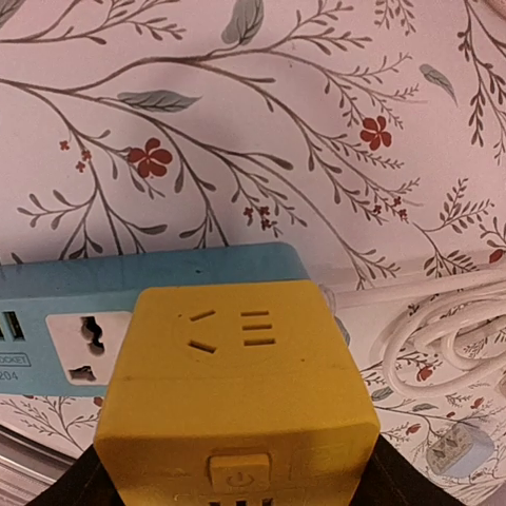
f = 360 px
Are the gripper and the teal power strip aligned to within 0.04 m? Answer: No.
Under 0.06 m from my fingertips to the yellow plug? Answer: Yes.
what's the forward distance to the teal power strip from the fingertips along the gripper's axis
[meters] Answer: In the pointing direction, the distance still to close between the jaws and the teal power strip is 0.031 m.
